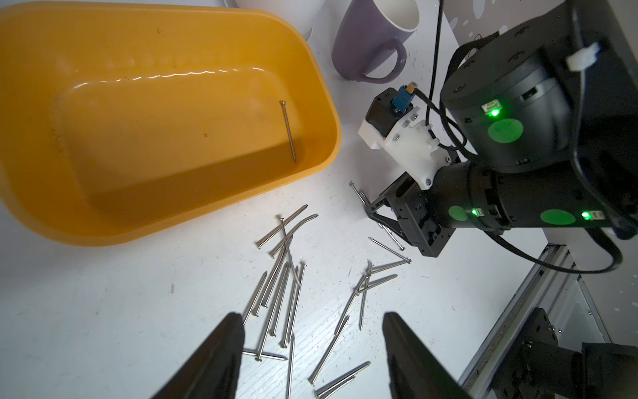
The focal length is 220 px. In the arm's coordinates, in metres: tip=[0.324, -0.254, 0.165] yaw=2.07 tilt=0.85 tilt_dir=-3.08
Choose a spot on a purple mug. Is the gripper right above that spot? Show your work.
Purple mug: at (379, 24)
Where the gripper would land: (250, 288)
Gap right in the picture ≈ 0.107 m
Gap up in the picture ≈ 0.267 m
Picture right, in the arm's axes = (cos(yaw), sin(yaw)) = (cos(2.07), sin(2.07)) = (-0.479, 0.878)
Picture up, in the arm's axes = (-sin(yaw), cos(yaw)) = (-0.878, -0.479)
Move = gap right * picture right + gap up * picture up = 0.107 * (-0.479, 0.878) + 0.267 * (-0.878, -0.479) = (-0.286, -0.034) m
Goal = tip + move = (0.324, -0.254) + (-0.286, -0.034) = (0.038, -0.288) m
Distance to move = sqrt((-0.286)^2 + (-0.034)^2) = 0.288 m
Lined up (within 0.02 m)? 0.288 >= 0.02, so no
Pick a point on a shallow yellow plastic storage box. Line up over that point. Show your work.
Shallow yellow plastic storage box: at (143, 125)
Where the gripper would land: (250, 288)
Gap right in the picture ≈ -0.112 m
Gap up in the picture ≈ 0.142 m
Picture right, in the arm's axes = (cos(yaw), sin(yaw)) = (cos(2.07), sin(2.07)) = (-0.479, 0.878)
Picture up, in the arm's axes = (-sin(yaw), cos(yaw)) = (-0.878, -0.479)
Move = gap right * picture right + gap up * picture up = -0.112 * (-0.479, 0.878) + 0.142 * (-0.878, -0.479) = (-0.071, -0.166) m
Goal = tip + move = (0.324, -0.254) + (-0.071, -0.166) = (0.253, -0.420) m
Distance to move = sqrt((-0.071)^2 + (-0.166)^2) = 0.181 m
Already lined up (within 0.02 m)? 0.181 >= 0.02, so no
